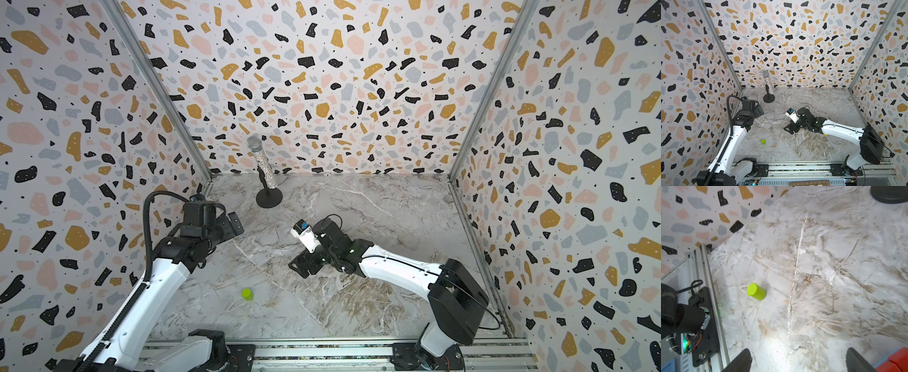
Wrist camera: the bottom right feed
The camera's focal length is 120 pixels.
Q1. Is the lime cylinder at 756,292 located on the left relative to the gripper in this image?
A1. Yes.

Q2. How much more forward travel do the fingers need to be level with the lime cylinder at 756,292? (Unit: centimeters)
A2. 17.2 centimeters.

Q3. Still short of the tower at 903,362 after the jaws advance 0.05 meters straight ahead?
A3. No.

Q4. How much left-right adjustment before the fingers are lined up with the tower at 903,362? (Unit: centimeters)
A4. Right 13.5 centimeters.

